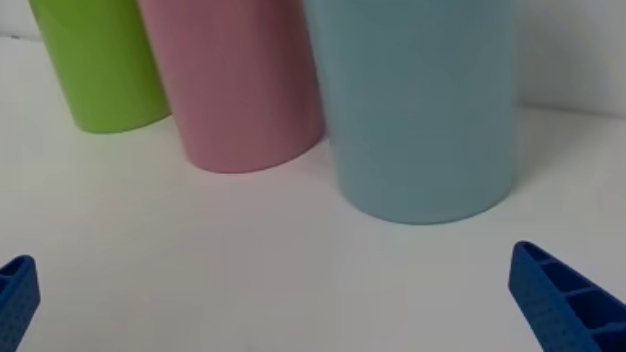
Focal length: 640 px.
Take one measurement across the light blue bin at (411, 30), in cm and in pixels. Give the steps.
Real span ≈ 14.0 cm
Opposite edges: (315, 56), (511, 56)
Span in pixels = 511 − 315 = 196 px
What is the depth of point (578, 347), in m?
0.11
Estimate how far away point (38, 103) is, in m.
0.86
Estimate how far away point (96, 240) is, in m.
0.55
